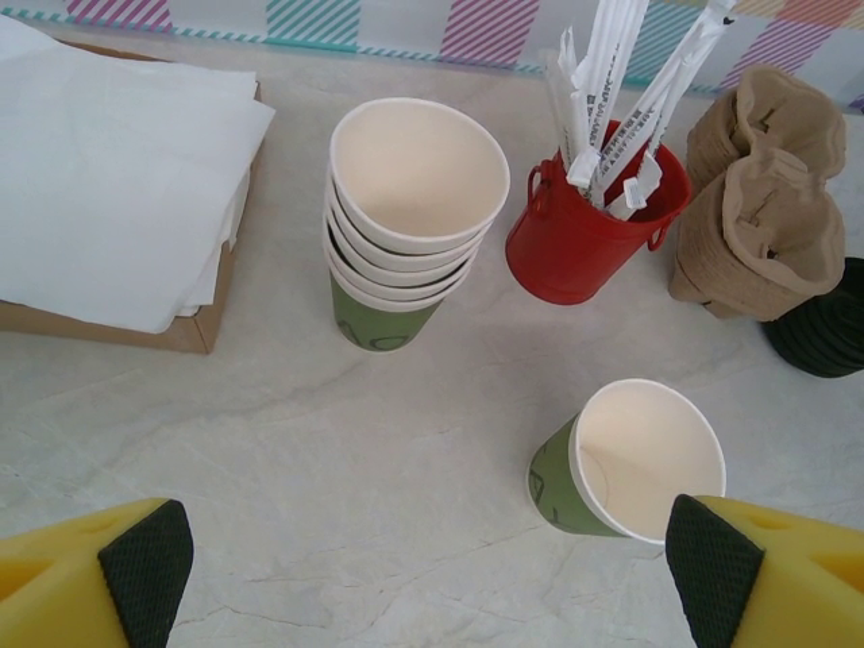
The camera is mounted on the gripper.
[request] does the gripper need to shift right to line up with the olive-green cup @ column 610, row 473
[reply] yes
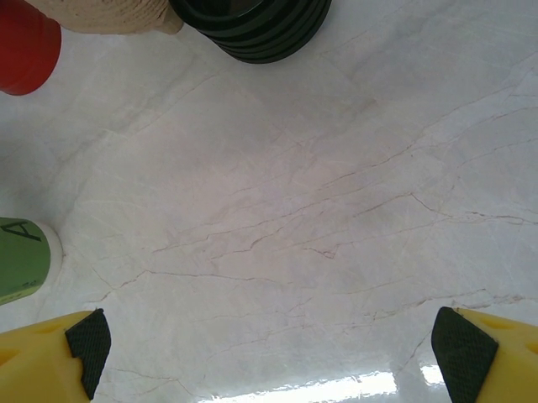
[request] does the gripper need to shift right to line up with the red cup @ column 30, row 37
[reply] no
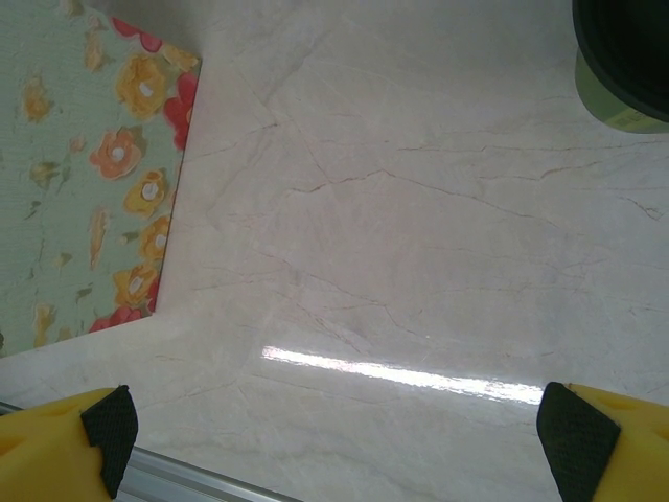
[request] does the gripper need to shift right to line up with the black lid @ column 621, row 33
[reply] yes
